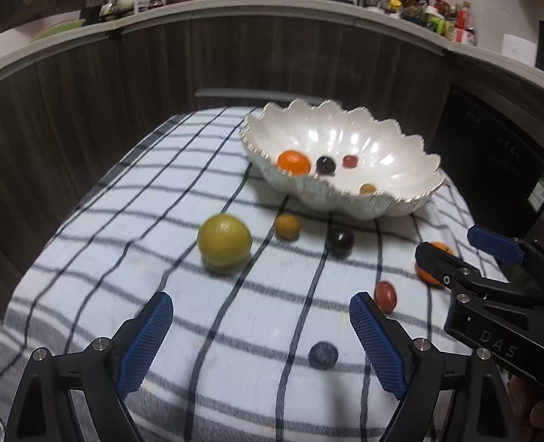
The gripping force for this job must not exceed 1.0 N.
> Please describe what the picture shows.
A white bowl and several fruit-like items of various colours rest on a white cloth with dark grid lines, with black gripper parts visible in the foreground.
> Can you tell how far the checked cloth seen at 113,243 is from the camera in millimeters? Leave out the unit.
222
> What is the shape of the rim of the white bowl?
Round with a scalloped edge
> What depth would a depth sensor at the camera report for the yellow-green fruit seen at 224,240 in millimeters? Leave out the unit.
191
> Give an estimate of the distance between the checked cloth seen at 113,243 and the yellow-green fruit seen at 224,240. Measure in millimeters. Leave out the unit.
137
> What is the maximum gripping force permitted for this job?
1.0 N
